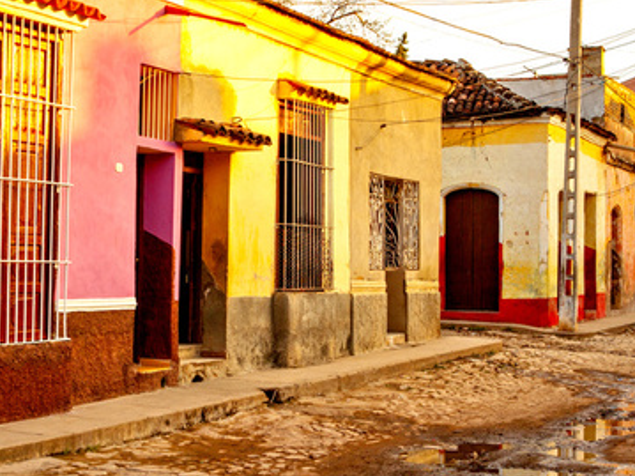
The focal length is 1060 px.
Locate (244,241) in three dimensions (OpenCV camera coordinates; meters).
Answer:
(-0.84, 0.04, 12.26)

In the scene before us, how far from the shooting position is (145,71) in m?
10.9

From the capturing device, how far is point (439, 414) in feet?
35.3

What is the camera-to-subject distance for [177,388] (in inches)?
424

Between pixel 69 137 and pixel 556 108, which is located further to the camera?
pixel 556 108

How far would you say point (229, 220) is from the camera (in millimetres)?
12006

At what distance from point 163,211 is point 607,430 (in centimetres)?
494

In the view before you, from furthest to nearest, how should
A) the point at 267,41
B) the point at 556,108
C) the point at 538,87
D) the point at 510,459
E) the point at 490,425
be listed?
the point at 538,87 > the point at 556,108 > the point at 267,41 > the point at 490,425 > the point at 510,459

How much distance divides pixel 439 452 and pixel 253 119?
527 centimetres

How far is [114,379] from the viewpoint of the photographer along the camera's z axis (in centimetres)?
994

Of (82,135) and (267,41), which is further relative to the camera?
(267,41)

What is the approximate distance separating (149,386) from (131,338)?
578 mm

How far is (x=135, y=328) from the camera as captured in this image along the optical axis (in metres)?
11.1

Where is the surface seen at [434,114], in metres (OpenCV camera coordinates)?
(1.92, -2.04, 17.70)

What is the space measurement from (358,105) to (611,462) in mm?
8071

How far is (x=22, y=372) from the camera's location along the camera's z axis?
8.52 meters

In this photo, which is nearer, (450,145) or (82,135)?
(82,135)

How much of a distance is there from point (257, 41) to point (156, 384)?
4.39 meters

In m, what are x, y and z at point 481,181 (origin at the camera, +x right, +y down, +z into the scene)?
(3.47, -1.19, 22.67)

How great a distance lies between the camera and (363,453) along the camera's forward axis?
28.2 ft

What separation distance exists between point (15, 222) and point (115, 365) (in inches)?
75.5

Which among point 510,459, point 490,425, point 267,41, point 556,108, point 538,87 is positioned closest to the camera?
point 510,459

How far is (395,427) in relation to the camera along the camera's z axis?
9892 millimetres
